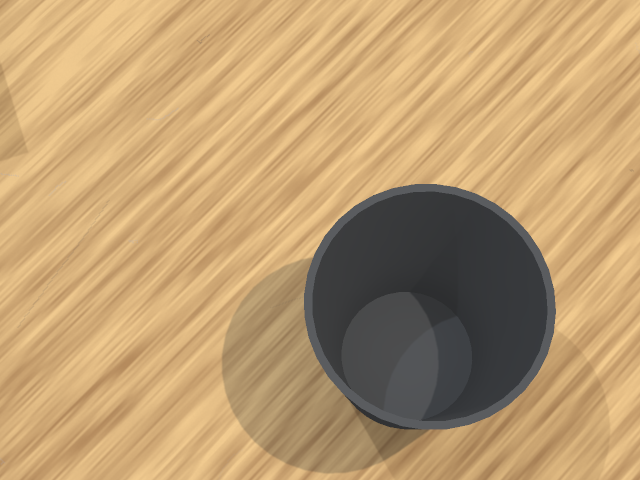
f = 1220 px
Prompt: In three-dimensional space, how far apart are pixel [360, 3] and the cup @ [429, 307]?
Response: Best guess: 6.1 in.

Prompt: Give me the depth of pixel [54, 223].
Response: It's roughly 21.8 in from the lens.

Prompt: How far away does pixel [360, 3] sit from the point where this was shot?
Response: It's about 23.1 in away.

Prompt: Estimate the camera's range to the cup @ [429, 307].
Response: The depth is 21.3 in.

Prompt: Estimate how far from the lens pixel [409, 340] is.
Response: Around 21.2 in.

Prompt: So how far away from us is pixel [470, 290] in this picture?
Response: It's 20.2 in away.

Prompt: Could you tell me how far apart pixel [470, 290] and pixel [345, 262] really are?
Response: Estimated: 2.6 in.

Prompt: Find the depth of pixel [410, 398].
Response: Pixel [410, 398] sits about 20.9 in away.

